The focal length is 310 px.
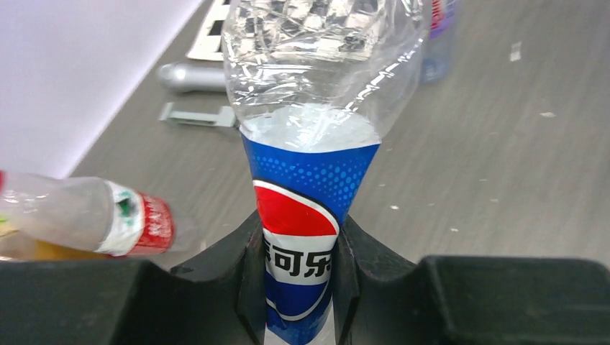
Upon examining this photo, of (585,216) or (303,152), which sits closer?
(303,152)

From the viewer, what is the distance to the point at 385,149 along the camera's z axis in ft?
1.209

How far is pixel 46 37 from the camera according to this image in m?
0.461

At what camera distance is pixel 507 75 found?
35.7cm

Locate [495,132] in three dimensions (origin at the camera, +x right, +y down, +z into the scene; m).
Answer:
(0.208, -0.044, 0.337)

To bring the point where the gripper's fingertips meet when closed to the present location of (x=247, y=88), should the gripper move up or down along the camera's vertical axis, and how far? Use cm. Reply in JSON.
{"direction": "up", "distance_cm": 4.5}

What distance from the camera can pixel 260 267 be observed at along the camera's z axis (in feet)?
0.295

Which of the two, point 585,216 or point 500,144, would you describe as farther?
point 500,144

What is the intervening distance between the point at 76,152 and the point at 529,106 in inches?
27.04

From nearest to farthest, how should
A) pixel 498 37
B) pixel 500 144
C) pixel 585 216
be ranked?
pixel 585 216, pixel 500 144, pixel 498 37

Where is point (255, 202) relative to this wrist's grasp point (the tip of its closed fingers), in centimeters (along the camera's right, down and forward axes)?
(-6.0, 1.9, 24.7)

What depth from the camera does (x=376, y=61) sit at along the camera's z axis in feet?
0.302

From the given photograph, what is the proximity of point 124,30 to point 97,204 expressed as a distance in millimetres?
396

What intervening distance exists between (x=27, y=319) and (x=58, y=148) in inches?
25.20

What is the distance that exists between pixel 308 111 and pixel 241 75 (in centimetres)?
2.5

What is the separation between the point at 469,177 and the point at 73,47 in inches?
23.78

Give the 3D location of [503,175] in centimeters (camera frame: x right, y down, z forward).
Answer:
(20.4, 0.3, 31.7)

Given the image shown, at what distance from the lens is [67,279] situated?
0.107 ft

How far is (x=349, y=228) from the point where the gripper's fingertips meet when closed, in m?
0.045

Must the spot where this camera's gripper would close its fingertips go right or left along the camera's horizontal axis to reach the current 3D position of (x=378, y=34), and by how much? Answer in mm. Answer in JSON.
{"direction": "right", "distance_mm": 25}

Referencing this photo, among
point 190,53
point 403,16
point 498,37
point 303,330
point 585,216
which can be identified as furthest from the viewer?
point 190,53

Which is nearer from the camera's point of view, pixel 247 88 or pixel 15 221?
pixel 247 88

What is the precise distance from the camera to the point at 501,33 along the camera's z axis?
1.249 ft

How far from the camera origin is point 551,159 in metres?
0.309

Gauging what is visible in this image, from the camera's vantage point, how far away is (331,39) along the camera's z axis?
0.092 m

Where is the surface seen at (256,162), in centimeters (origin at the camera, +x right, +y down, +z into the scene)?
(-1.6, -0.3, 10.0)

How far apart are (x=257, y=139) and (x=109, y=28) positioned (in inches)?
22.81
